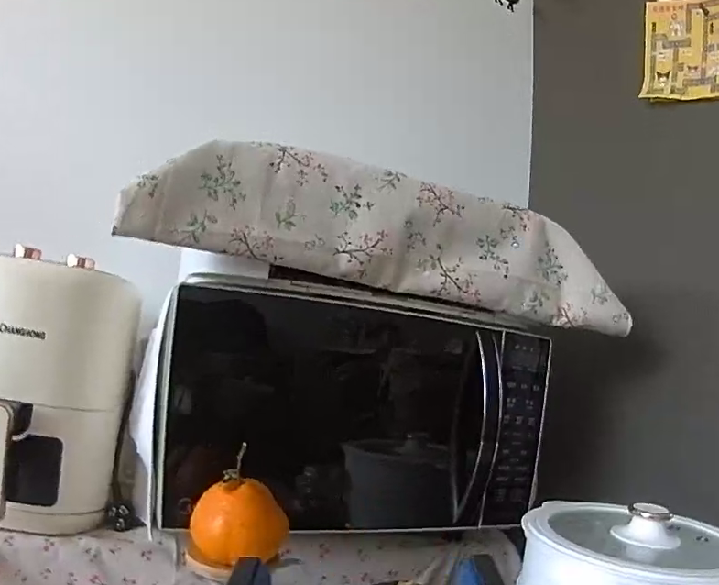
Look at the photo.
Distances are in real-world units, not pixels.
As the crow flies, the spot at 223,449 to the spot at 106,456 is 16 centimetres.
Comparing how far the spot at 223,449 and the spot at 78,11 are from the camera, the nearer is the spot at 223,449.
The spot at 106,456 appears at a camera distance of 56 centimetres.
